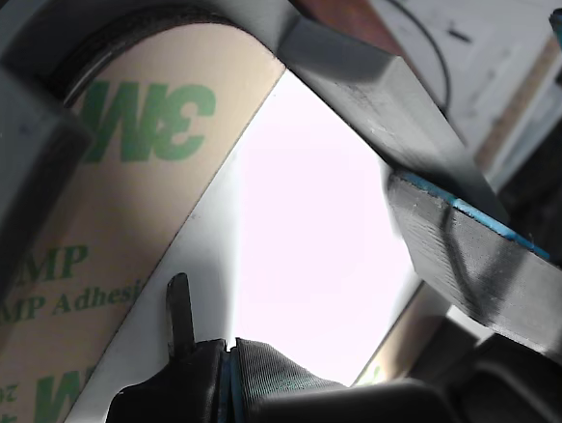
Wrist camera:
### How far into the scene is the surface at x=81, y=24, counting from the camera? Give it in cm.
8 cm from the camera.

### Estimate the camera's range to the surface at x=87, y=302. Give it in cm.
10 cm from the camera.

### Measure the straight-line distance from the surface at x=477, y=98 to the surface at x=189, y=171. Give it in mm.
I get 1727 mm.

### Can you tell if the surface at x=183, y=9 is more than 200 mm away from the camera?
No.

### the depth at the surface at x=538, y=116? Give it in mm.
The surface at x=538, y=116 sits about 1912 mm away.

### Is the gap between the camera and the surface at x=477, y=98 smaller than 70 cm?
No.

